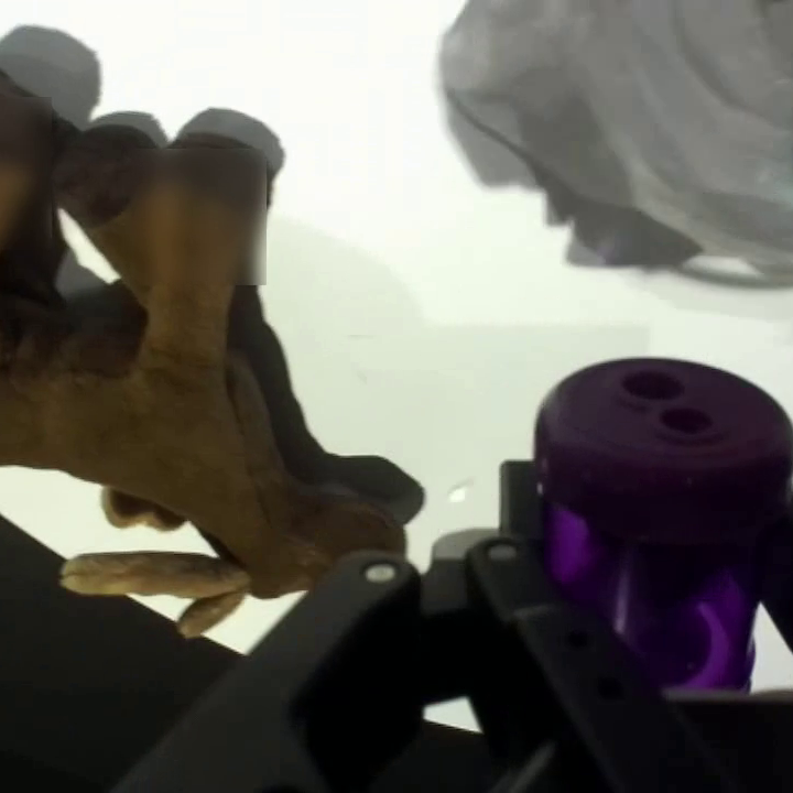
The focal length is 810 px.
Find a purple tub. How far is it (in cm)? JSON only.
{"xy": [667, 518], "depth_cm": 12.7}
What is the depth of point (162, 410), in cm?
25.2
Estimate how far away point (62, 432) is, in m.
0.25
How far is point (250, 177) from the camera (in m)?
0.23
